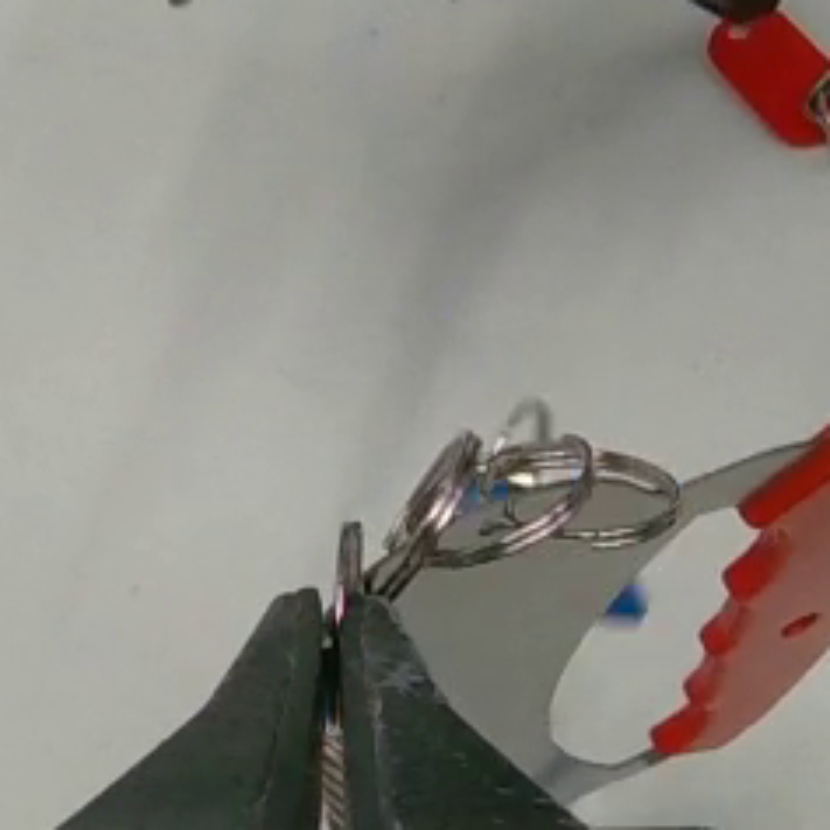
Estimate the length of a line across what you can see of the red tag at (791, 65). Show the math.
Actual size ~ 2.1 cm
Edges: (751, 106), (813, 44)
Size in the image = sqrt((813 - 751)**2 + (106 - 44)**2) = 88 px
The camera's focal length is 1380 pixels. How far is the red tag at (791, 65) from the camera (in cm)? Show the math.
Depth = focal length * actual size / size in the image = 1380 * 2.1 / 88 = 32.9 cm
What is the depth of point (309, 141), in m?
0.422
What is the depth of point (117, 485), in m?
0.415
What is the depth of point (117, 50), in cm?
47.4
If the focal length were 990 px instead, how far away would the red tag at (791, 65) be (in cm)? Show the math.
Depth = focal length * actual size / size in the image = 990 * 2.1 / 88 = 23.6 cm
